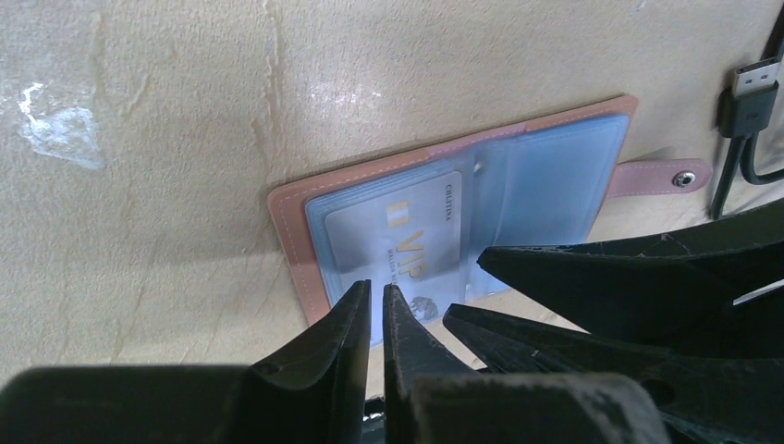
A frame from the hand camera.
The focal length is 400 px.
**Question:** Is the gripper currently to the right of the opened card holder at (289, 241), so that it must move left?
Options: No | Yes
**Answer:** Yes

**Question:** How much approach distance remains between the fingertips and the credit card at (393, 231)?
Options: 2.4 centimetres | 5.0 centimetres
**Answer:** 2.4 centimetres

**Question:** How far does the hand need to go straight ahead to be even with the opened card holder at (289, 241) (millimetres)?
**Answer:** 12 millimetres

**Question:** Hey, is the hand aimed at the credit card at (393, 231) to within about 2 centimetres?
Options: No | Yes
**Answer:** Yes

